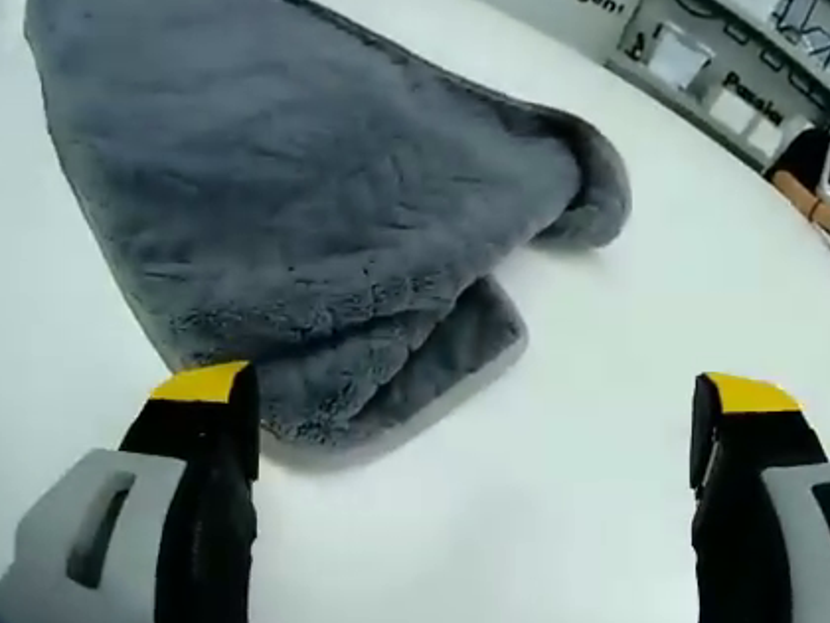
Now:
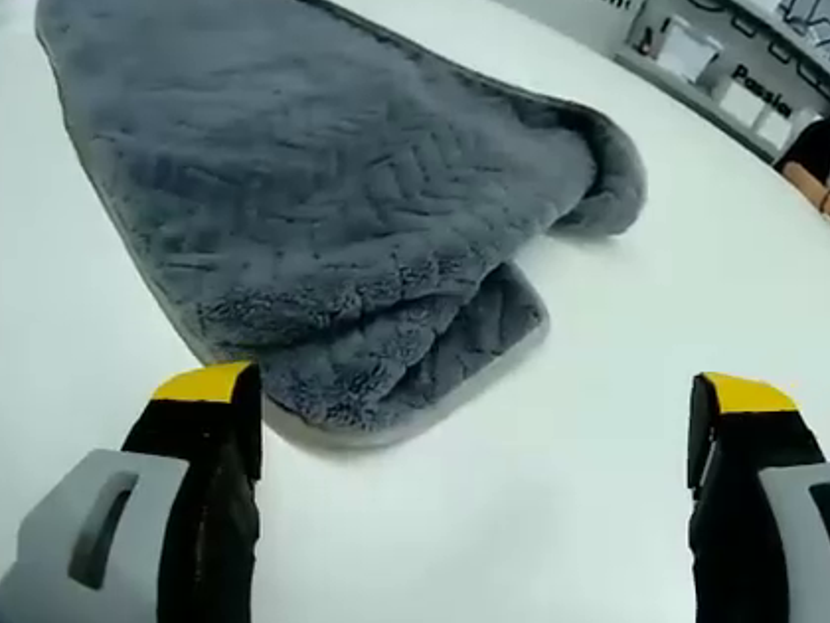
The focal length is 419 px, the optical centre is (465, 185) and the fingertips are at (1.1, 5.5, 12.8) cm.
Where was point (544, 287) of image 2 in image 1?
[524, 301]
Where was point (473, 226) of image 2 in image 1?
[449, 240]
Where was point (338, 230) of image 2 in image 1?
[314, 242]
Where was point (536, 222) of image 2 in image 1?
[516, 235]
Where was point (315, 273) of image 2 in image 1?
[287, 288]
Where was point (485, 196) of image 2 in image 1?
[463, 209]
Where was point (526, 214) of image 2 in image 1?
[505, 228]
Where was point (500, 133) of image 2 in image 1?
[483, 142]
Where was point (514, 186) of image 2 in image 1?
[494, 198]
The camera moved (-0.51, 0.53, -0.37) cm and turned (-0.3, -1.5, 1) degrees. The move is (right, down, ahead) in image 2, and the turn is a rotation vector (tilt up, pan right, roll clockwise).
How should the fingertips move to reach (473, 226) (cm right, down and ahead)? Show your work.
In image 1: (449, 240)
Lens distortion: small
With the camera's turn undone = (449, 240) rotated by (0.3, 1.5, -1) degrees = (461, 238)
Shift in x = 461 - 473 = -12 px
Pixels from centre = 461 - 465 = -4 px
Depth = (focal length * move right - pixels from centre * move ahead) / shift = (419 * (-0.51) - (-4) * (-0.37)) / (-12) = (-213.69 - 1.48) / (-12) = -215.17 / (-12) = 17.9 cm
Right of the camera = (x - centre x) * depth / focal length = (473 - 465) * 17.9 / 419 = 0.3 cm
Down from the camera = (y - centre y) * depth / focal length = (226 - 185) * 17.9 / 419 = 1.8 cm
From the fingertips = (right, down, depth) - fingertips = (0.3, 1.8, 17.9) - (1.1, 5.5, 12.8) = (-0.8, -3.7, 5.1) cm
Would the fingertips close on that exact spot? no
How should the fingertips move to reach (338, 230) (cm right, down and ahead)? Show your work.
In image 1: (314, 242)
Lens distortion: too large to triangulate
Estimated depth ≈ 18.1 cm
Right of the camera ≈ -5.7 cm
Down from the camera ≈ 2.0 cm
From the fingertips = (right, down, depth) - fingertips = (-5.7, 2.0, 18.1) - (1.1, 5.5, 12.8) = (-6.8, -3.5, 5.3) cm
Would the fingertips close on that exact spot? no
